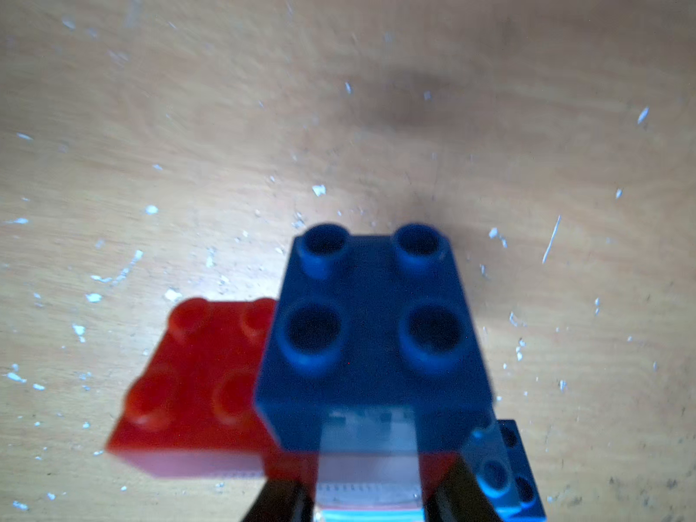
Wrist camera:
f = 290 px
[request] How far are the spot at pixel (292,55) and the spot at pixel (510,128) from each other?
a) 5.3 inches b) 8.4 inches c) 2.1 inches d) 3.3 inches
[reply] a)
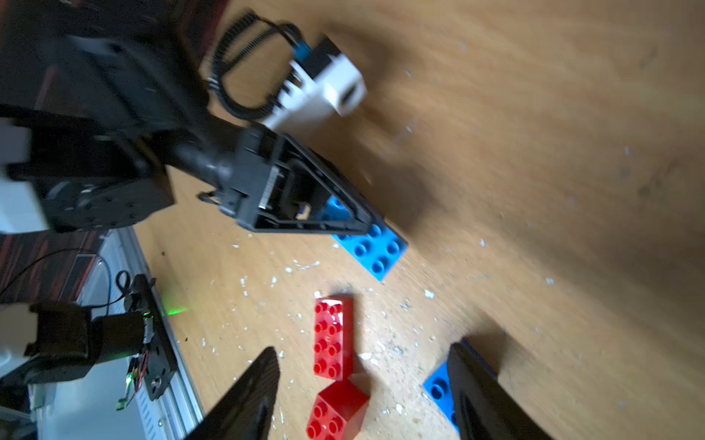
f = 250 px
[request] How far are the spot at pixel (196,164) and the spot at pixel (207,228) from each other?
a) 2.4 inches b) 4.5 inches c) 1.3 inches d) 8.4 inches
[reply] d)
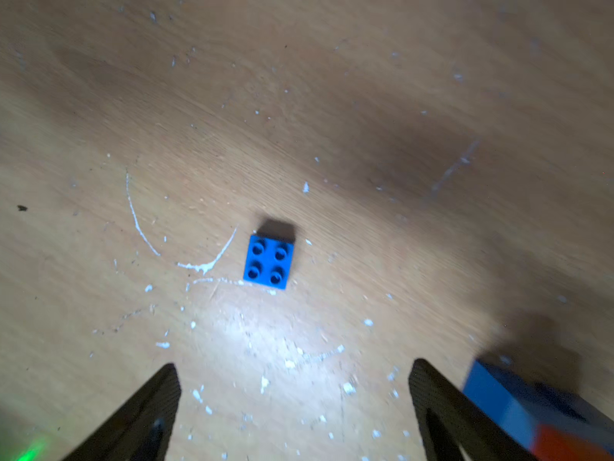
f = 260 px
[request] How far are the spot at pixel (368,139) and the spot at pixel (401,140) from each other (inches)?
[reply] 0.9 inches.
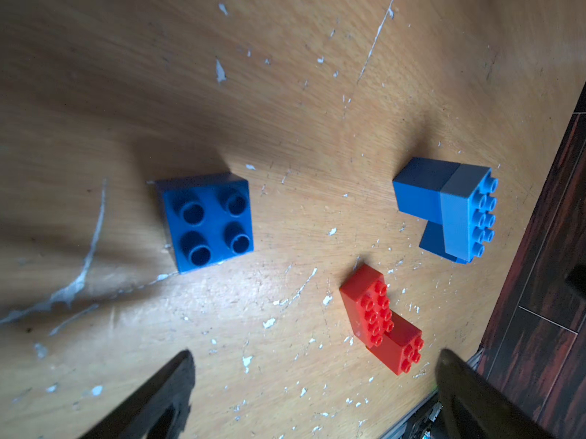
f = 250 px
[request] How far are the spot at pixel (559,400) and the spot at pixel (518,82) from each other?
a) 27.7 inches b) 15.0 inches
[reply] a)
